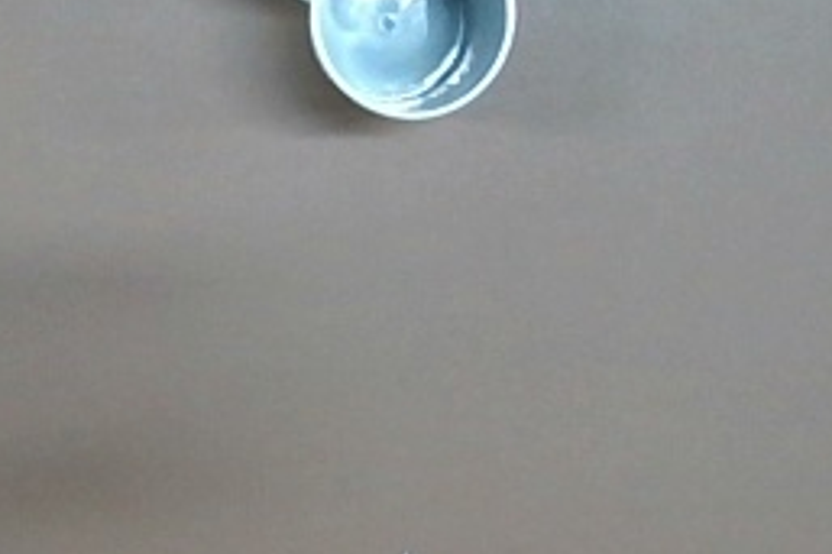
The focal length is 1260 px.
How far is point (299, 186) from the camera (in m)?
0.61
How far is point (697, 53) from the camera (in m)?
0.60
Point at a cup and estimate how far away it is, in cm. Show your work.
Pixel: (416, 8)
Edges: (311, 30), (513, 1)
Span in pixels = sqrt((513 - 311)^2 + (30 - 1)^2) = 204 px
Actual span ≈ 9.4 cm
Depth = focal length * actual span / span in pixels = 1260 * 9.4 / 204 = 58.1 cm
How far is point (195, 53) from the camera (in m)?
0.60
